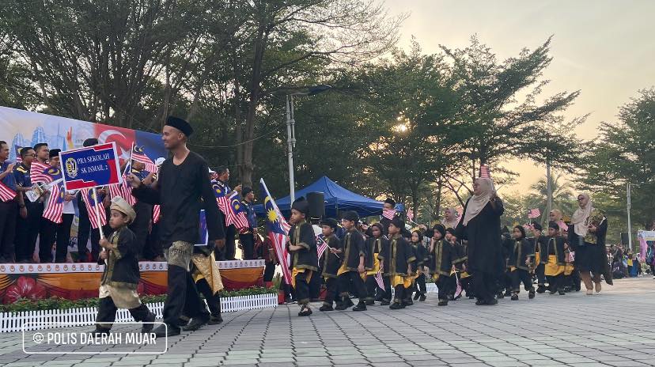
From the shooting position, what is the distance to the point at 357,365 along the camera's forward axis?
18.3ft

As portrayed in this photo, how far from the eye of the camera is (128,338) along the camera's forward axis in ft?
25.4

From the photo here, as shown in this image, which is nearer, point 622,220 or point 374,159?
point 374,159

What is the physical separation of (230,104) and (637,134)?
34549 mm

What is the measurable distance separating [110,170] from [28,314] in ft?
10.1

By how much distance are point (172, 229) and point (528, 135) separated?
36.3 meters

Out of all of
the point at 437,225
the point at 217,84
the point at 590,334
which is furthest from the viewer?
the point at 217,84

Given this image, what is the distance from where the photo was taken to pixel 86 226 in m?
12.6

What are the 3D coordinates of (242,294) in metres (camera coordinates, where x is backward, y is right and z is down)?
(-14.36, -1.66, 2.17)

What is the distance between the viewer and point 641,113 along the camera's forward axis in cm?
5434

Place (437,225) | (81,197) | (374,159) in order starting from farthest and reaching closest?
(374,159)
(437,225)
(81,197)

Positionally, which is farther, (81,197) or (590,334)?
(81,197)

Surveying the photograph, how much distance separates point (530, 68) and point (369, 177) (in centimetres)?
1109

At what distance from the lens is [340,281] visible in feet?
44.5

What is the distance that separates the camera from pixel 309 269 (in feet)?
37.8

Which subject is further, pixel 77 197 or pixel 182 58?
pixel 182 58

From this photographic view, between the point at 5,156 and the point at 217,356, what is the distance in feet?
21.7

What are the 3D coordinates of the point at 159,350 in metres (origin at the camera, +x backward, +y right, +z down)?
(-6.70, -1.53, 1.52)

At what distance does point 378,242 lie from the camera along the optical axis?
47.8 ft

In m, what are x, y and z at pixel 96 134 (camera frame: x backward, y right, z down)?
(-14.57, -4.58, -0.96)

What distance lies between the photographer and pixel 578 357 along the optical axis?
5871 millimetres

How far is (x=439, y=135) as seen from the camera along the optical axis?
40.0 metres

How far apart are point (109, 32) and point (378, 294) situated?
388 inches
